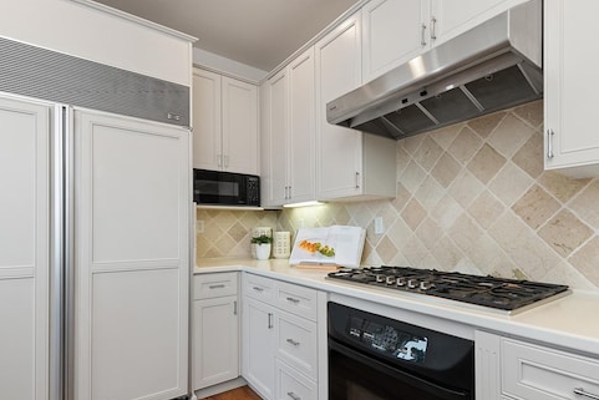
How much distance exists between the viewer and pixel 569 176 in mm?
1263

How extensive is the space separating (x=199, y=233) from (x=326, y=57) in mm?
1712

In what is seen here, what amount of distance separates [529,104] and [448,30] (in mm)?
486

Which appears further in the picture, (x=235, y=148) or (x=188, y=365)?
(x=235, y=148)

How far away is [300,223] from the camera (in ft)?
9.65

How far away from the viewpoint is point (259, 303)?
2.19m

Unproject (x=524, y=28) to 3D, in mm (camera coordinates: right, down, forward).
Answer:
(761, -575, 1096)

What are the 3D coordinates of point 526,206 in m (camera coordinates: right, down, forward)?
(1.03, 0.03, 1.42)

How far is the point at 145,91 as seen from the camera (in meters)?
2.18

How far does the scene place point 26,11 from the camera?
6.29ft

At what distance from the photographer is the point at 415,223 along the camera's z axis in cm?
192

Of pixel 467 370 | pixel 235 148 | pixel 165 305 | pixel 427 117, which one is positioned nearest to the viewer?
pixel 467 370

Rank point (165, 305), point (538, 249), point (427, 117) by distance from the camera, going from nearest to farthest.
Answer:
1. point (538, 249)
2. point (427, 117)
3. point (165, 305)

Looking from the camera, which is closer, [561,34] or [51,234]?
[561,34]

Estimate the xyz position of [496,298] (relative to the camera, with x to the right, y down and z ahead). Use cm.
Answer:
(66, 33, 103)

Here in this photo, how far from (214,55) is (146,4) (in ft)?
2.26

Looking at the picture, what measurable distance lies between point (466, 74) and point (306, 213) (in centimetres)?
180

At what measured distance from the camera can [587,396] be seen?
727 millimetres

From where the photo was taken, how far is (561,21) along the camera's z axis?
3.58 ft

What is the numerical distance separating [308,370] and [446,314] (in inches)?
37.4

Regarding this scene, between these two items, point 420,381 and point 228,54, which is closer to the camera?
point 420,381

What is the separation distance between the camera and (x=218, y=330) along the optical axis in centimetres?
234

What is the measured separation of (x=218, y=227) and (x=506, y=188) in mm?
2275
